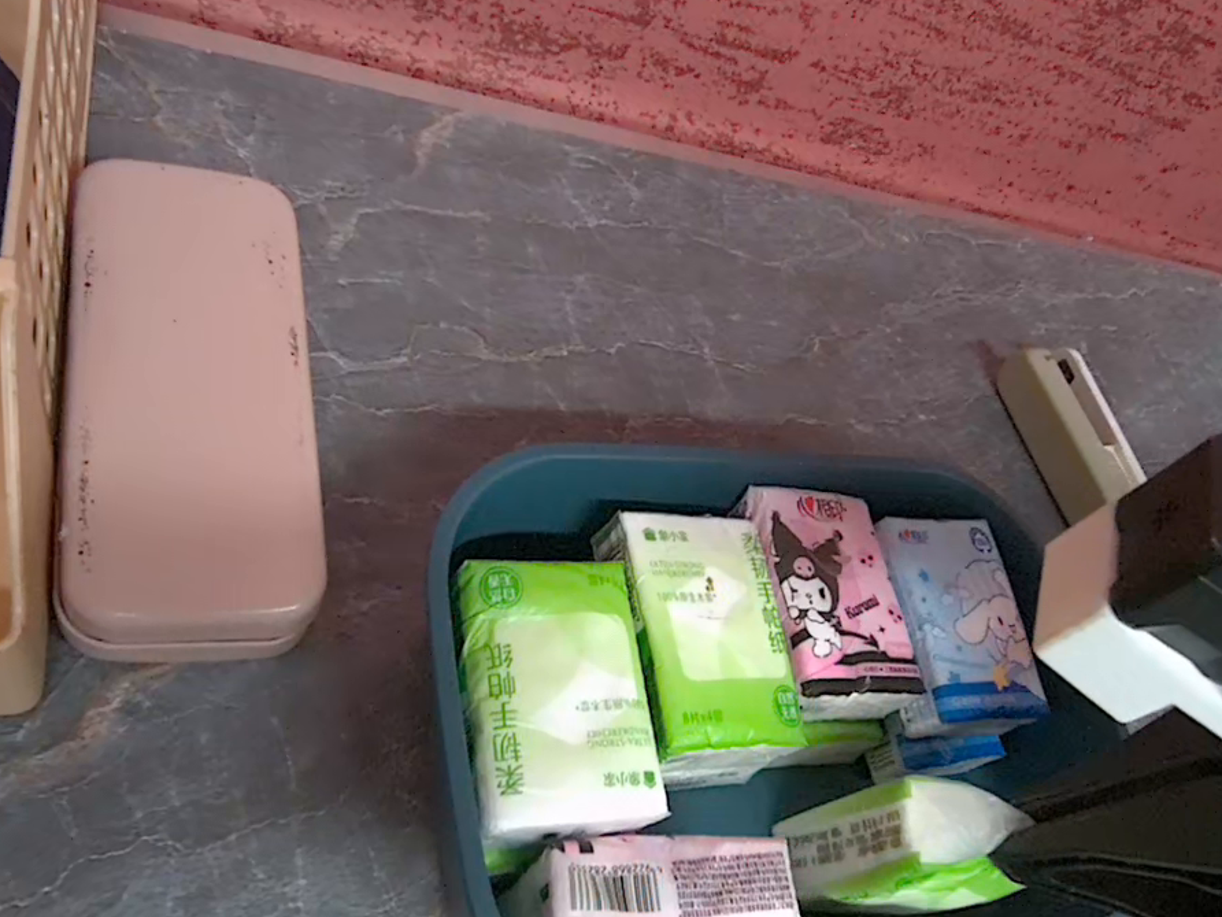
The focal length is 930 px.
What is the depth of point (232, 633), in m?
0.266
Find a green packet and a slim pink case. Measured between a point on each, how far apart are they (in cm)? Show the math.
Green packet: at (892, 842), depth ~ 26.0 cm
Slim pink case: at (180, 403), depth ~ 28.0 cm
Difference across the image ~ 24.1 cm
Depth difference = 28.0 - 26.0 = 2.0 cm
Total distance = sqrt(difference across the image**2 + depth difference**2) = sqrt(24.1**2 + 2.0**2) = 24.2 cm
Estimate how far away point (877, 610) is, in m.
0.317
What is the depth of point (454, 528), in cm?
25.6
